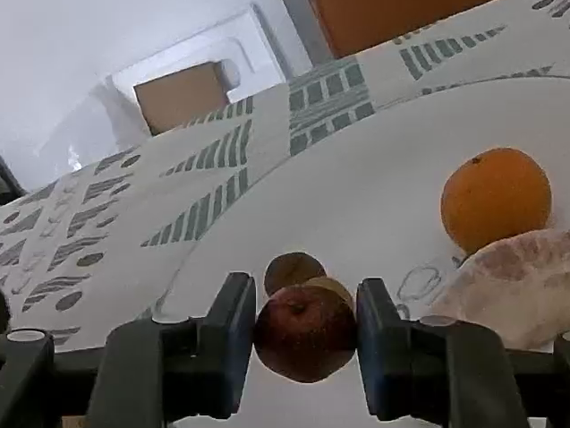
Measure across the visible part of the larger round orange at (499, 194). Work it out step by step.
Real size ≈ 4.2 cm
Edge pixels: (441, 215), (547, 178)
Size in pixels = √((547 − 441)² + (215 − 178)²) = 112 px
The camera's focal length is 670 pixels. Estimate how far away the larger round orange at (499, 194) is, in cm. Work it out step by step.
Distance = focal length × real size / size in pixels = 670 × 4.2 / 112 = 25.1 cm
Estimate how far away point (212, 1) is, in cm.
173.6
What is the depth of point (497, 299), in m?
0.21
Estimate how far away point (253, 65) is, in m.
1.78
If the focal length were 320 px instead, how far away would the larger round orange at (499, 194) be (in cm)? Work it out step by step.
Distance = focal length × real size / size in pixels = 320 × 4.2 / 112 = 12.0 cm
